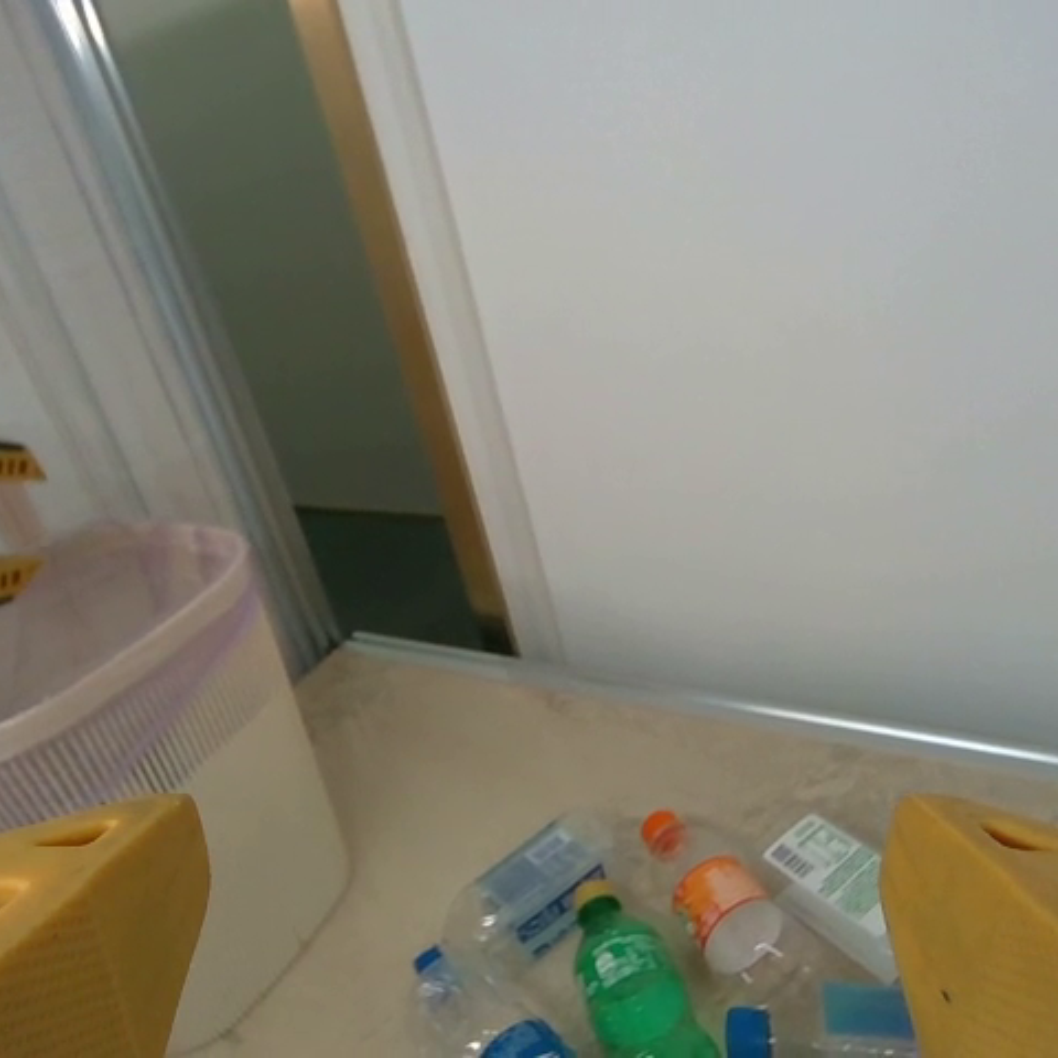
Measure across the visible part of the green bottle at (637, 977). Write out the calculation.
Real span: about 5.7 cm
Endpoints: (587, 1003), (671, 960)
Span in the image = sqrt((671 - 587)^2 + (1003 - 960)^2) = 94 px
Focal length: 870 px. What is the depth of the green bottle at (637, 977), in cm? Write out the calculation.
Depth = focal length * real span / span in the image = 870 * 5.7 / 94 = 52.8 cm
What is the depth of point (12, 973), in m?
0.06
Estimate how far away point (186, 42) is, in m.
2.70
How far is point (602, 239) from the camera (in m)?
0.72
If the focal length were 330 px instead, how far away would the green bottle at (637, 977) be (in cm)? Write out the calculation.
Depth = focal length * real span / span in the image = 330 * 5.7 / 94 = 20.0 cm
